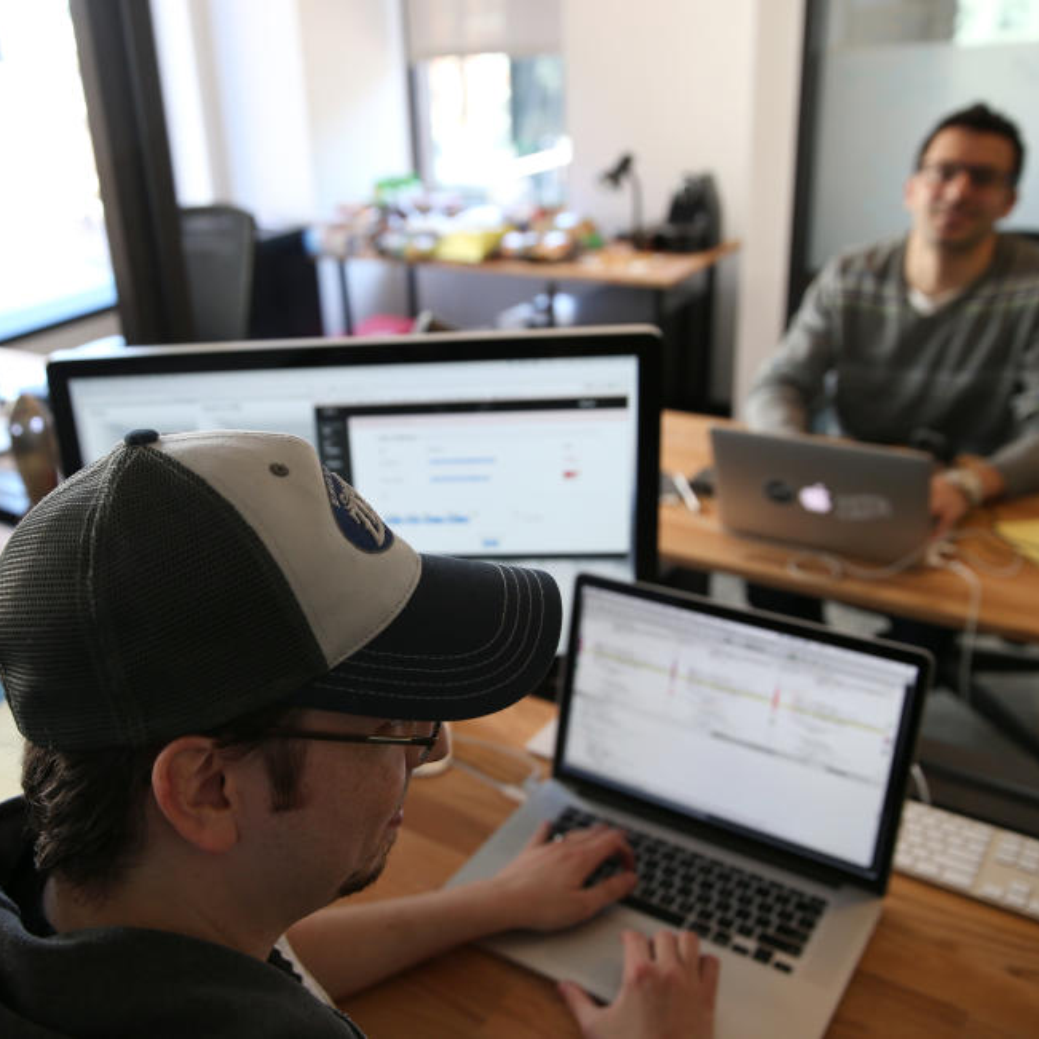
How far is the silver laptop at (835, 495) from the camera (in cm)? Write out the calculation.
Edges: (712, 480), (932, 514)
Physical span ≈ 35.2 cm
Span in pixels = √((932 − 712)² + (514 − 480)²) = 223 px
Focal length ≈ 1040 px
Depth = focal length × physical span / span in pixels = 1040 × 35.2 / 223 = 164.2 cm
